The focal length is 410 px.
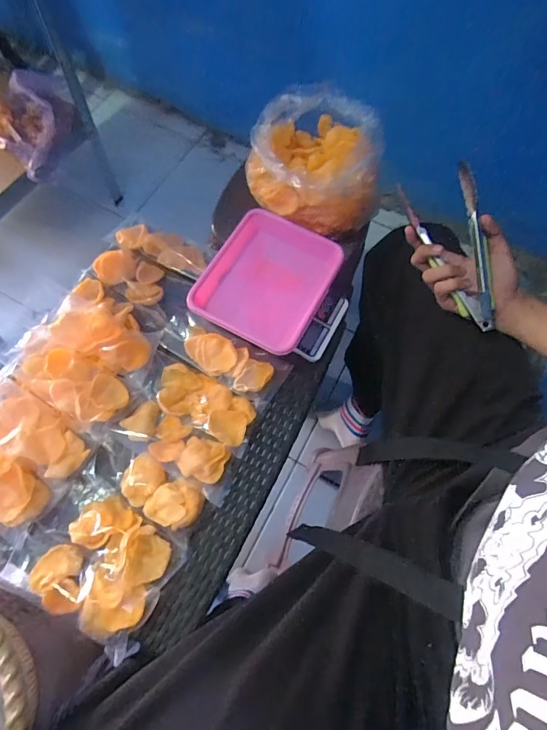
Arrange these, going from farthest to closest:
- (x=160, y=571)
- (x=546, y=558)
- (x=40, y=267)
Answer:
(x=40, y=267)
(x=160, y=571)
(x=546, y=558)

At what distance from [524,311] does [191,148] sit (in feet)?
4.35

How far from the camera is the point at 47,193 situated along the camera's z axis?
3.879 ft

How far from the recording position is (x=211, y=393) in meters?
0.62

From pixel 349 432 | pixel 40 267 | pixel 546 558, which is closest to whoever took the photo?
pixel 546 558

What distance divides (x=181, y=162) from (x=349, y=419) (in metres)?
1.16

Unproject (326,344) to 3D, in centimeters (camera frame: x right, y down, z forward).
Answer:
(8.5, -3.5, 67.0)

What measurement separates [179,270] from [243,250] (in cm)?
11.4

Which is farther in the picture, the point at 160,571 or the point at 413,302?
the point at 413,302

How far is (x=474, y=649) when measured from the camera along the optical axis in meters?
0.30

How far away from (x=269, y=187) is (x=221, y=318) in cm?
24.3

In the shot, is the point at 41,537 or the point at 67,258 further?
the point at 67,258

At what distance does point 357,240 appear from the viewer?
749 millimetres

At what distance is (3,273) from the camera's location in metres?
1.27

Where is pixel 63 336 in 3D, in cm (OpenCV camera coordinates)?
(-30.0, -4.2, 57.3)

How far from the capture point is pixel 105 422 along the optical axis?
0.57m

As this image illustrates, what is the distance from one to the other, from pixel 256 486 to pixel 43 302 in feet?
3.82

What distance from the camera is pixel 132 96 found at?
59.50 inches

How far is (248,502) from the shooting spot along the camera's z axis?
58.7 centimetres

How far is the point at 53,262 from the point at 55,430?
100.1cm

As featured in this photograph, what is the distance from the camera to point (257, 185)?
0.69 m

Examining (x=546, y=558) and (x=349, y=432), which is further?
(x=349, y=432)

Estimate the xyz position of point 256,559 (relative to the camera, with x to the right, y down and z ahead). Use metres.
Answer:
(-0.041, 0.438, 0.947)
